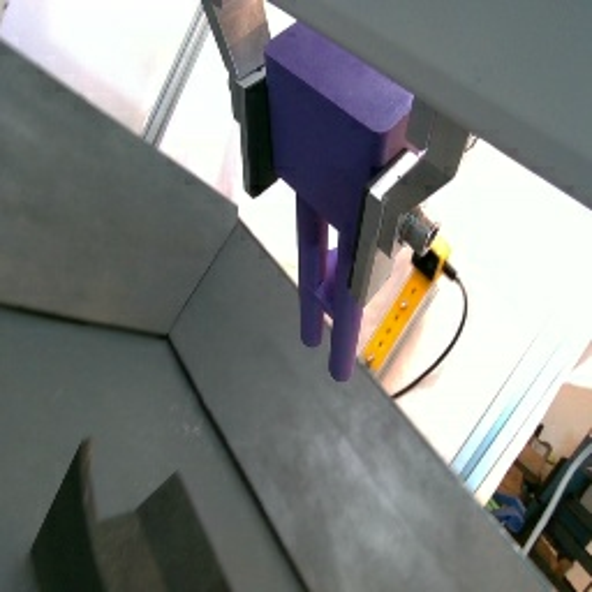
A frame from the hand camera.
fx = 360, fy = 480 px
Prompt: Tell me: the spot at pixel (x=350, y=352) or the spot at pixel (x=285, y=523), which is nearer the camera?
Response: The spot at pixel (x=350, y=352), by the look of it.

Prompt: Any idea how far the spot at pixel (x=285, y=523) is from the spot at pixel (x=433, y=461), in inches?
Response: About 7.6 inches.

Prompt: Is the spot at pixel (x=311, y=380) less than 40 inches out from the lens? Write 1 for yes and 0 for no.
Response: 1

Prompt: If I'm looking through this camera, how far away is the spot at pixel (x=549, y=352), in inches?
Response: Maybe 18.6 inches.

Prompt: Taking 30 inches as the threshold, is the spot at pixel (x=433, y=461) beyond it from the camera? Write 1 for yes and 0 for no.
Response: 0

